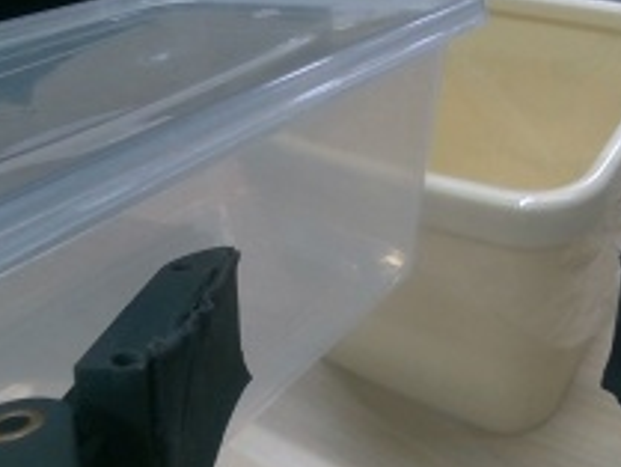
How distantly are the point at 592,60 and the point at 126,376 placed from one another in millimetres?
304

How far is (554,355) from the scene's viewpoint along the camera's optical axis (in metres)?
0.255

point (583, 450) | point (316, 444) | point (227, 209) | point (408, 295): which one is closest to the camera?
point (227, 209)

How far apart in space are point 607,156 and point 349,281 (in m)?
0.097

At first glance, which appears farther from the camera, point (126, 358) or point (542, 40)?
point (542, 40)

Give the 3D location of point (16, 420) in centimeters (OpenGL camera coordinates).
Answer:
(-2.9, -1.9, -6.6)

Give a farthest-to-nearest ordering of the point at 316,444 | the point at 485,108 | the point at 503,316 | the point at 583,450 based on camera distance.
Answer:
1. the point at 485,108
2. the point at 316,444
3. the point at 583,450
4. the point at 503,316

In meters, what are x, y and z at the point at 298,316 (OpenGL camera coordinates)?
(-0.003, -0.022, -0.172)

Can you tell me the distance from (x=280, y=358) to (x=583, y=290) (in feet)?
0.406

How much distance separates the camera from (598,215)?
199 millimetres

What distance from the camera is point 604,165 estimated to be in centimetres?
20.0

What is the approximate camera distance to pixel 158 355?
0.225ft

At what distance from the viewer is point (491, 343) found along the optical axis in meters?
0.252

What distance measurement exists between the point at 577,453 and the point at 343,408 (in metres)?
0.114

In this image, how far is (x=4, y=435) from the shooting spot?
65 mm

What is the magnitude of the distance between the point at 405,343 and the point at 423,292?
0.147 feet

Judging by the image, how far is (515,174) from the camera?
373 millimetres

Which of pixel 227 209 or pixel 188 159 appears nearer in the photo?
pixel 188 159

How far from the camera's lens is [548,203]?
19.3cm

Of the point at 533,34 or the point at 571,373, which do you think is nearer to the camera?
the point at 571,373

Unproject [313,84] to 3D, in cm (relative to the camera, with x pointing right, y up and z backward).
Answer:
(0.1, 2.8, -12.3)

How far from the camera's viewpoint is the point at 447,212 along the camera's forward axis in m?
0.210

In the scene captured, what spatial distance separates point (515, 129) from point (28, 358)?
31.2 cm
